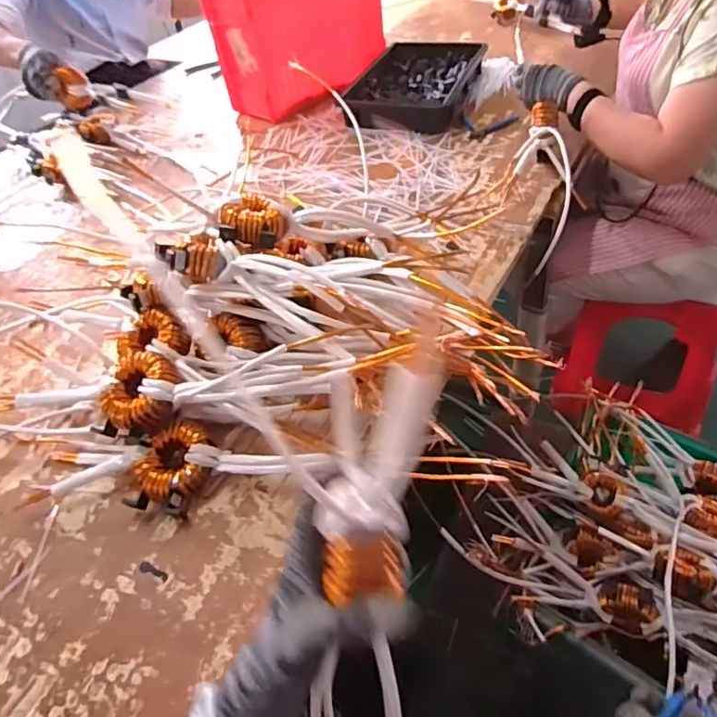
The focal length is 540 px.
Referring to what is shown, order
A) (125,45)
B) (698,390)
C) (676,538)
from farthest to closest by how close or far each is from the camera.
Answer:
(125,45)
(698,390)
(676,538)

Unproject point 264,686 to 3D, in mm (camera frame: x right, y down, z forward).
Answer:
(-51, 184, 322)

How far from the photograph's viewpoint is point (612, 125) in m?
0.820

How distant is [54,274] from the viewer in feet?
2.947

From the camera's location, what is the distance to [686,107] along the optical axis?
29.43 inches

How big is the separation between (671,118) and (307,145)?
65.6 centimetres

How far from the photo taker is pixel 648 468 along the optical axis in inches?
34.10

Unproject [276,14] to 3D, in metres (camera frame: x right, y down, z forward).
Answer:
(-0.156, -0.667, 1.025)

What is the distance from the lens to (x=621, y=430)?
943 millimetres

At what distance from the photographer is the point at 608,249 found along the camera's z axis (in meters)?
0.960

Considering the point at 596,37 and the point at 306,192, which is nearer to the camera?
the point at 306,192

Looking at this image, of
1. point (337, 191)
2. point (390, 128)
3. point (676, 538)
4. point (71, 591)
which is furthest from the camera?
point (390, 128)

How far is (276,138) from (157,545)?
0.854 metres

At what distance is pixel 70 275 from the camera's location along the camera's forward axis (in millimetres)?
897

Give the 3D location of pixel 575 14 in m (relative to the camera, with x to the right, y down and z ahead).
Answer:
(0.449, -0.712, 1.046)

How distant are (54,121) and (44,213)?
360 mm

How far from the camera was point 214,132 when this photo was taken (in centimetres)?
120.4

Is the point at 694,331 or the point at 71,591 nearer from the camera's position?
the point at 71,591

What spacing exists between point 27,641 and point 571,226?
3.251ft

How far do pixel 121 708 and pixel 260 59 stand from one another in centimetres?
108.2

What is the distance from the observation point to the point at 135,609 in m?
0.510

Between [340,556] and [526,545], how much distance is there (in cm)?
58.4

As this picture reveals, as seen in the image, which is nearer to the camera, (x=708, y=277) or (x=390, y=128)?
(x=708, y=277)
